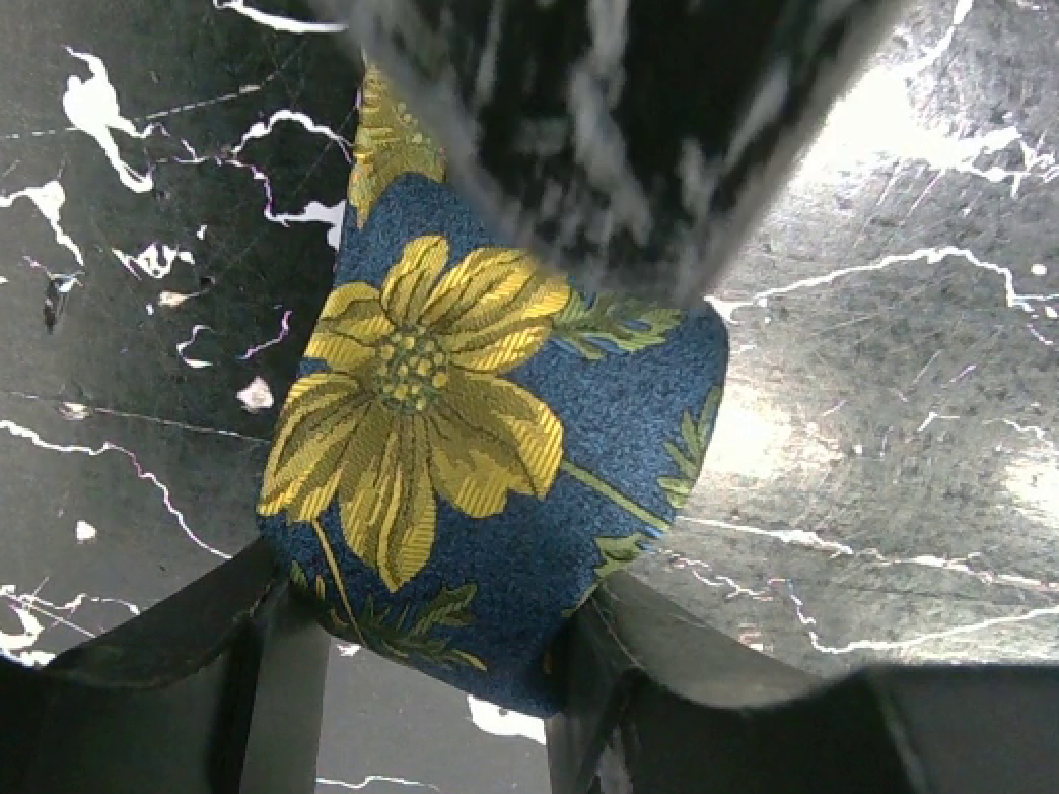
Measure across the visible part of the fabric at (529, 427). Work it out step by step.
True span ≈ 4.9 cm
Endpoints: (314, 334), (687, 495)
Span in pixels = √((687 - 314)² + (495 - 334)²) = 406 px
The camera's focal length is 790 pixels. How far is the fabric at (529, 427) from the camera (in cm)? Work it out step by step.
Depth = focal length · true span / span in pixels = 790 · 4.9 / 406 = 9.5 cm
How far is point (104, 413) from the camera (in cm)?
15.2
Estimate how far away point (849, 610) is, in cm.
16.7
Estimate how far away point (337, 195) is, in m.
0.14
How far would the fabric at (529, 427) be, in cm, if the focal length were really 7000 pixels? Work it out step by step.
Depth = focal length · true span / span in pixels = 7000 · 4.9 / 406 = 84.5 cm
